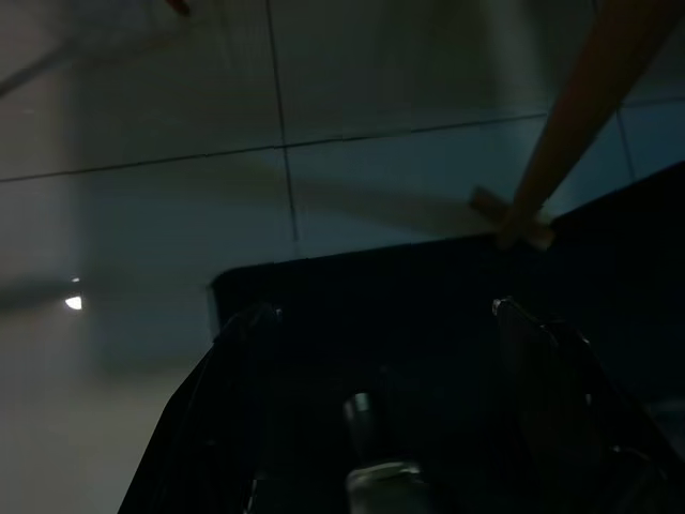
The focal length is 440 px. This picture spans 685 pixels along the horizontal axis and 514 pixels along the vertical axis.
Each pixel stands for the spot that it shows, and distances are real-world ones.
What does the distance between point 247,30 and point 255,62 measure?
0.07 metres

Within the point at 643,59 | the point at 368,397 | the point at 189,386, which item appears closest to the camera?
the point at 189,386

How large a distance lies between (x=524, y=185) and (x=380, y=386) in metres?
0.36

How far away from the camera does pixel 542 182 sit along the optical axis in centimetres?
51.7

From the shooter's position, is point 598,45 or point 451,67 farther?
point 451,67

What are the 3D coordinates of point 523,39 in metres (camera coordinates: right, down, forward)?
(0.351, -0.429, 0.860)

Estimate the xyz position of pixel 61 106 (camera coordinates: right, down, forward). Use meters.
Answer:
(-0.529, -0.277, 0.806)

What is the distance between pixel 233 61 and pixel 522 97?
0.54 meters

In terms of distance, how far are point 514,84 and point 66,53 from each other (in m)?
0.85

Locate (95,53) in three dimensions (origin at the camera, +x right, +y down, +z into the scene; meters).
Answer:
(-0.473, -0.382, 0.818)

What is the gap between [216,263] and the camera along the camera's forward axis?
70.2 cm

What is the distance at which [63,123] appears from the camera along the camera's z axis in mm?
796

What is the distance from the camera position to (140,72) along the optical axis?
2.648 ft

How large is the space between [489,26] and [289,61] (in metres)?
0.41

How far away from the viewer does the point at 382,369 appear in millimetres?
679

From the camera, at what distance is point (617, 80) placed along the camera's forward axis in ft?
1.16

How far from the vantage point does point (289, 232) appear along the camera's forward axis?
717 millimetres

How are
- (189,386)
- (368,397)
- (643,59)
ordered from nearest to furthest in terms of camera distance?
(189,386)
(643,59)
(368,397)

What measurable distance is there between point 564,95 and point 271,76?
1.761 ft

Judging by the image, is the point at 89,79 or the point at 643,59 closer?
the point at 643,59

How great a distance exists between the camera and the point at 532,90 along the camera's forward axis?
834 mm

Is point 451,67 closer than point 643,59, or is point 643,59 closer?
point 643,59

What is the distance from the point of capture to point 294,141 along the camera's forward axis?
2.479 ft
